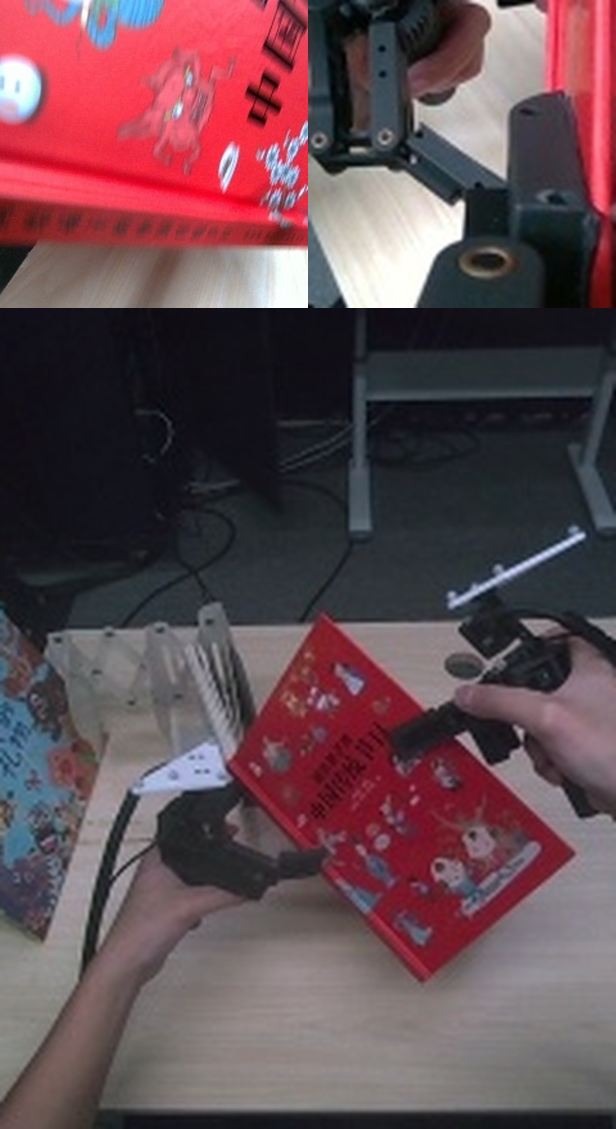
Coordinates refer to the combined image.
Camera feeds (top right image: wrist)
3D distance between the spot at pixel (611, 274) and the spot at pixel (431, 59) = 23 cm
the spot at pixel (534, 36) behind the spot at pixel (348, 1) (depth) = 17 cm
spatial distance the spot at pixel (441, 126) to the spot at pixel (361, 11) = 18 cm
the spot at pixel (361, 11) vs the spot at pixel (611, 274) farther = The spot at pixel (361, 11)
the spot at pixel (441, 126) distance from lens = 43 cm
